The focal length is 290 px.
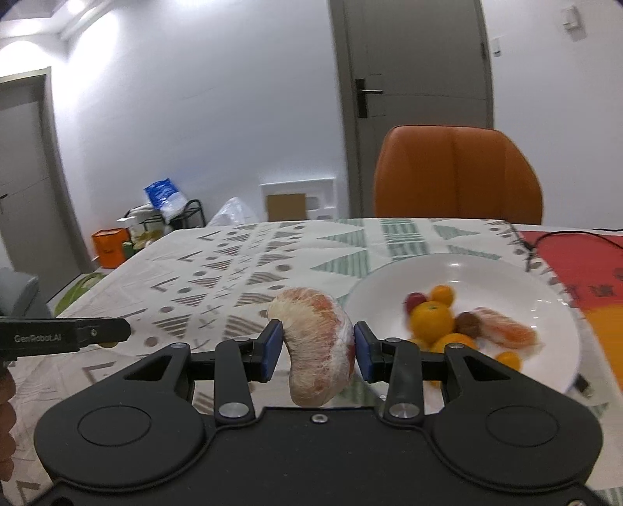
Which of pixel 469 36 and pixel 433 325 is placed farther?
pixel 469 36

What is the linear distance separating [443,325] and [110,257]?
8.715ft

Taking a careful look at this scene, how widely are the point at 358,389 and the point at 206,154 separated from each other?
1846 millimetres

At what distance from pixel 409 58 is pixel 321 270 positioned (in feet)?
4.95

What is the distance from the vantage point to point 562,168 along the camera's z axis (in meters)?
0.78

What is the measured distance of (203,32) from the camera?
131.3 centimetres

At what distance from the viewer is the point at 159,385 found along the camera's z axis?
0.200 ft

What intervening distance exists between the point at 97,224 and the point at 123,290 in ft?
8.17

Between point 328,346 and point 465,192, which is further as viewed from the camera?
point 465,192

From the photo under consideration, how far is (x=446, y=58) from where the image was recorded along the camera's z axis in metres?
1.22

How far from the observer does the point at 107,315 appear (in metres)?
0.30

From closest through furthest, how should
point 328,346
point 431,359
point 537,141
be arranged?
1. point 431,359
2. point 328,346
3. point 537,141

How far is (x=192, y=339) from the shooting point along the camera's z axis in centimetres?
26.9

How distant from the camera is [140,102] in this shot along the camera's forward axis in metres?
1.56

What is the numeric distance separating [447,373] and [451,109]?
1.69 meters

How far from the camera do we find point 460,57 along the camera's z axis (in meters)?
1.20

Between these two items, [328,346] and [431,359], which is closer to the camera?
[431,359]

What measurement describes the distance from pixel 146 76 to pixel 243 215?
4.207 ft

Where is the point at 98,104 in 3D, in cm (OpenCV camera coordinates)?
(-177.4, -122.9, 157.8)

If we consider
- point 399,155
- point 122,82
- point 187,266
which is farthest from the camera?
point 122,82

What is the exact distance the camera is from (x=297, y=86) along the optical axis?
1.44m

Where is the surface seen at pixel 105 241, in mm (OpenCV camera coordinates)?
(-1821, -129, 1986)

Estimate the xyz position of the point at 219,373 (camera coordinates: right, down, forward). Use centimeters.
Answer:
(-2.7, 3.2, 7.1)
